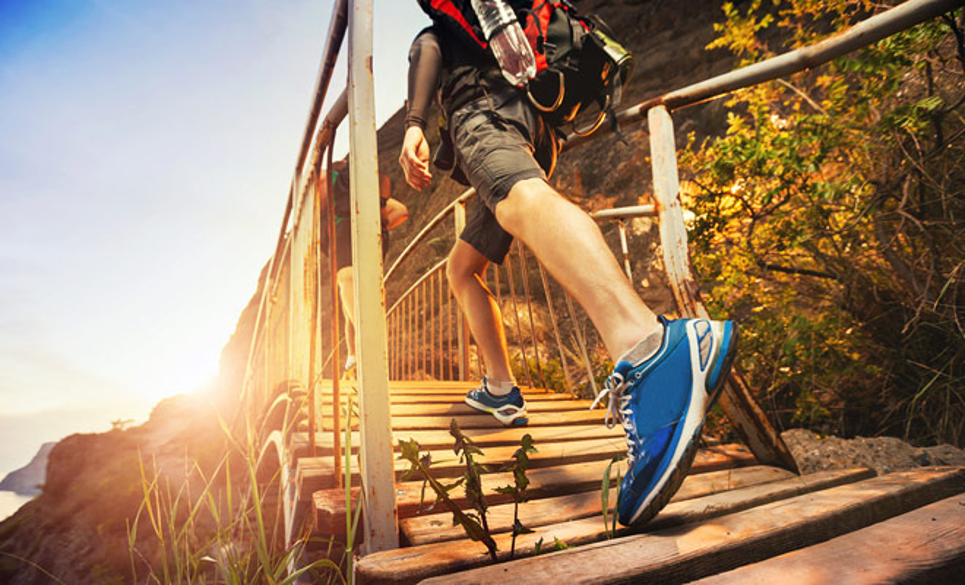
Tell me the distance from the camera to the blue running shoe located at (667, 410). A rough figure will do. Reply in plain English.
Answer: That's 70 cm.
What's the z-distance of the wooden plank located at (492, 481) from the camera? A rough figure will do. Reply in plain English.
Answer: It's roughly 93 cm from the lens.
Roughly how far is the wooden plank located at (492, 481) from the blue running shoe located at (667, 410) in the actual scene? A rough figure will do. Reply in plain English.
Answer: It's about 37 cm.
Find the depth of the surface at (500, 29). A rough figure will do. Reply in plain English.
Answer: Approximately 102 cm.
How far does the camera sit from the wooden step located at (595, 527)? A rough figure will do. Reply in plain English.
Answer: Roughly 72 cm.
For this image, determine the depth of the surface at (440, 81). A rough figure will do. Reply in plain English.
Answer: Estimated at 119 cm.
